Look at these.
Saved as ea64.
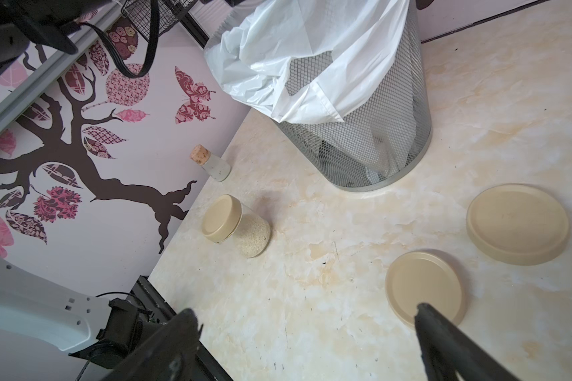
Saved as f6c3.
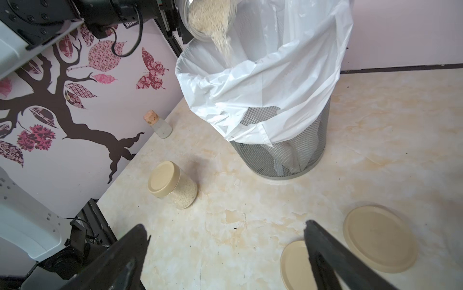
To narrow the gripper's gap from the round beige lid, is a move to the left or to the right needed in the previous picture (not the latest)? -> Right
